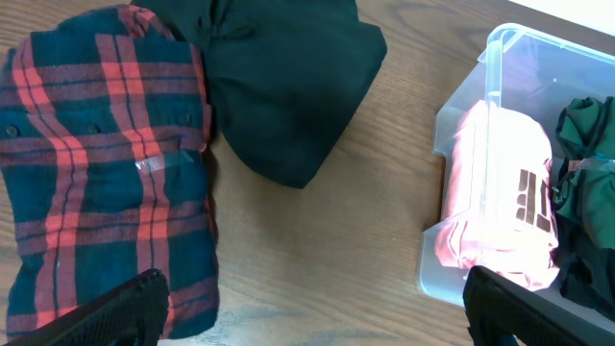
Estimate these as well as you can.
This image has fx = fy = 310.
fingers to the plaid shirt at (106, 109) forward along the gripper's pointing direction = 194 millimetres
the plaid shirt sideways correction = 176 millimetres to the left
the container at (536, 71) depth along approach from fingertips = 262 millimetres
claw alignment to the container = 234 millimetres to the right and 27 millimetres up
